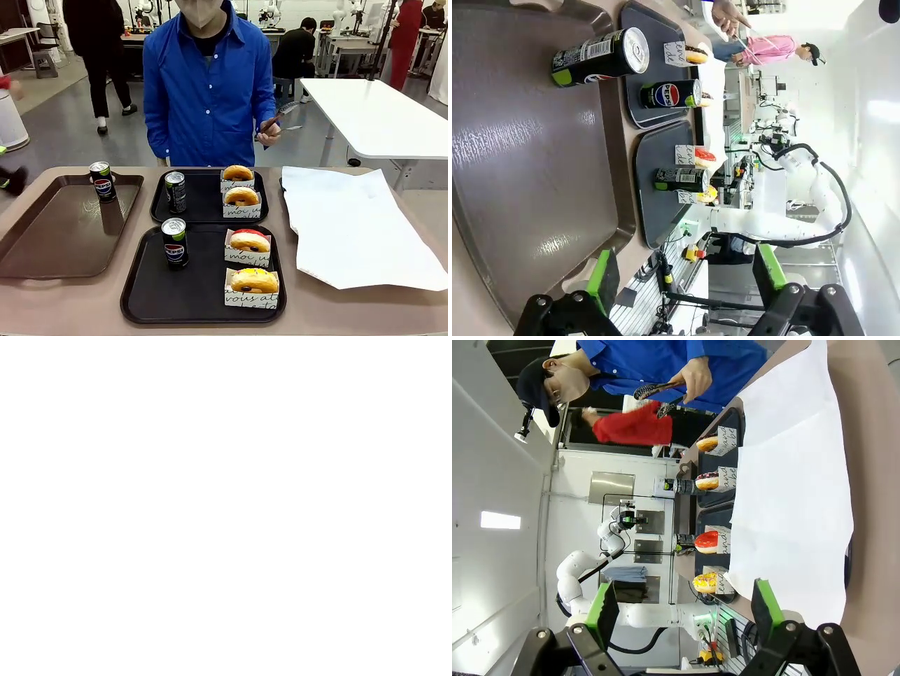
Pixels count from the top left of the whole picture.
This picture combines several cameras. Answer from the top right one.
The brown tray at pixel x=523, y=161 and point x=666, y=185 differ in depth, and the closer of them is the brown tray at pixel x=523, y=161.
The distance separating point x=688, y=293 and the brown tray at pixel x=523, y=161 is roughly 44.9 inches.
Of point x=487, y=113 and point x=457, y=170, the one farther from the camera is point x=487, y=113.
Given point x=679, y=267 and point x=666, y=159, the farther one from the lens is point x=679, y=267.
